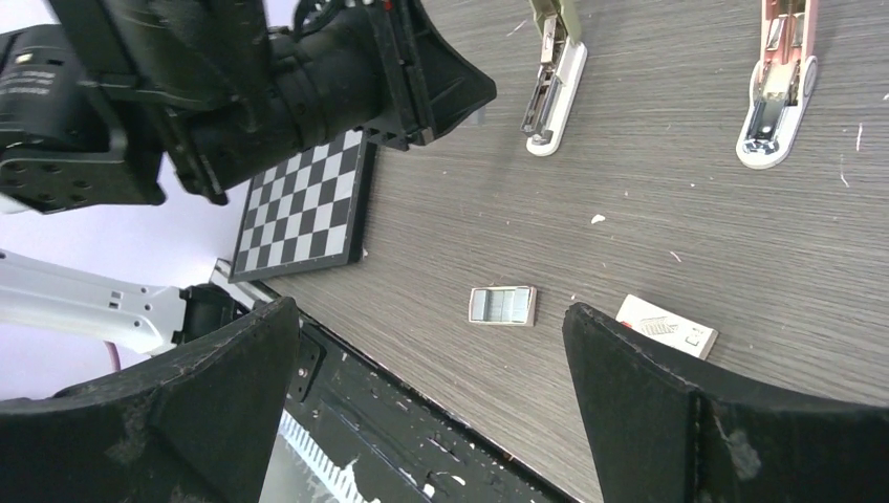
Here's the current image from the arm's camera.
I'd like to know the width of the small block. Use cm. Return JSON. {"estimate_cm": 3.2}
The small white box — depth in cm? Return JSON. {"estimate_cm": 27.8}
